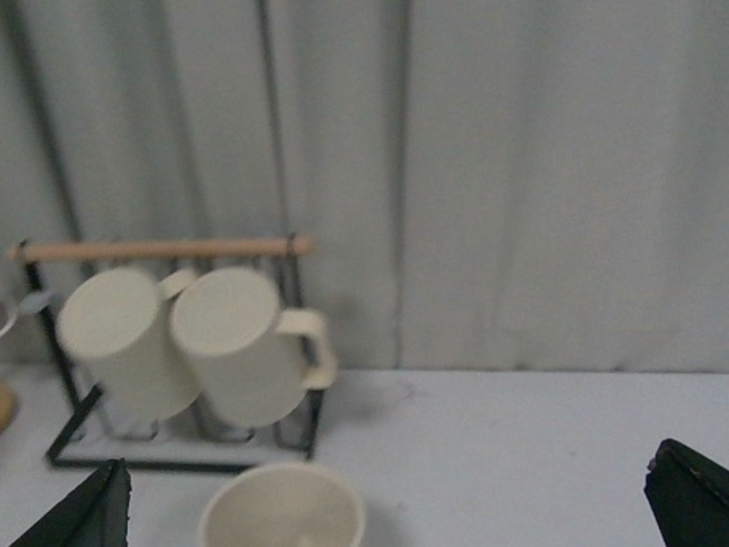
**need distance point (345,74) to point (232,437)
Use centimetres. Tell me briefly.**
Looks like 30.4cm.

**Say the depth of point (238,413). Use centimetres. Tell me briefly.**
45.1cm.

**distance camera point (67,13)
Use centimetres. Answer in a sentence.**
The depth is 44.8cm.

**Length of the straight line joining point (573,306) and point (67,13) (centimetres)? Tell me briefly.**
46.0cm or so.

**Tell me the distance between point (356,514) and point (238,413). Use centimetres. Tell me briefly.**
Approximately 14.0cm.

